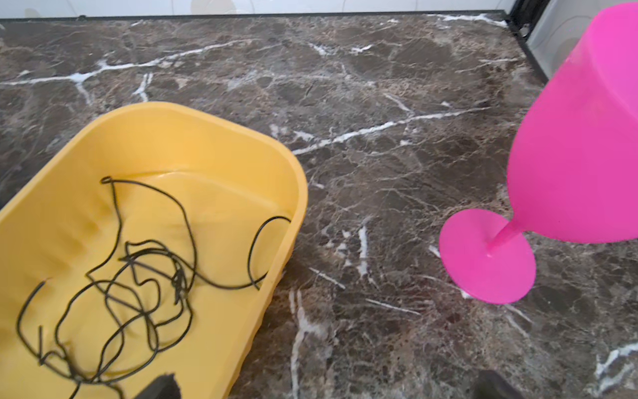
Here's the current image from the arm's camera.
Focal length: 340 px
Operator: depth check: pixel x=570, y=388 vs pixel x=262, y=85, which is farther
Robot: pixel x=262, y=85
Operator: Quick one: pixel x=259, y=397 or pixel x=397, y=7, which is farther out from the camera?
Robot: pixel x=397, y=7
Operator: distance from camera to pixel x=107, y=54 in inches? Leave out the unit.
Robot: 14.5
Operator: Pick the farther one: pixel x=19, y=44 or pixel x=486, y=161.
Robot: pixel x=19, y=44
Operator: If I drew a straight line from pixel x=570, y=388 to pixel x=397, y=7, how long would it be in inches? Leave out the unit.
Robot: 17.2
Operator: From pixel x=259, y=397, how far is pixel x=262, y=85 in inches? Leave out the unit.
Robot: 10.5
